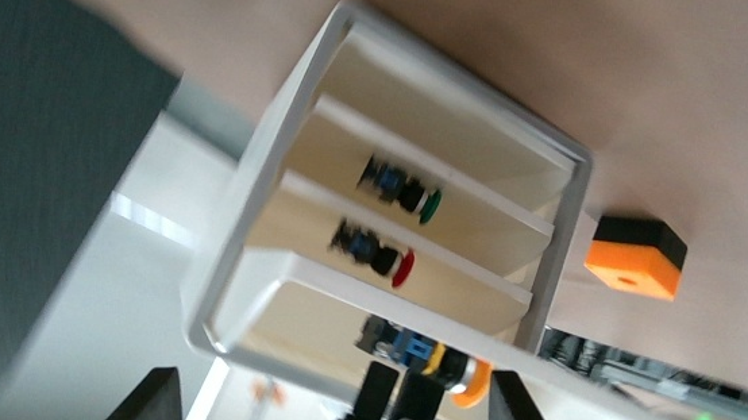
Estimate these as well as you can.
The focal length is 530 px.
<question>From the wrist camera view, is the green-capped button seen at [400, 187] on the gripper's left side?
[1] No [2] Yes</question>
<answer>1</answer>
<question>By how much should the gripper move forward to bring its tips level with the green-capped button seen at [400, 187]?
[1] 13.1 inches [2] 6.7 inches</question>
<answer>1</answer>
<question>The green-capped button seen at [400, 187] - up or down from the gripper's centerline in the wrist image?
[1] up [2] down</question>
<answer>1</answer>
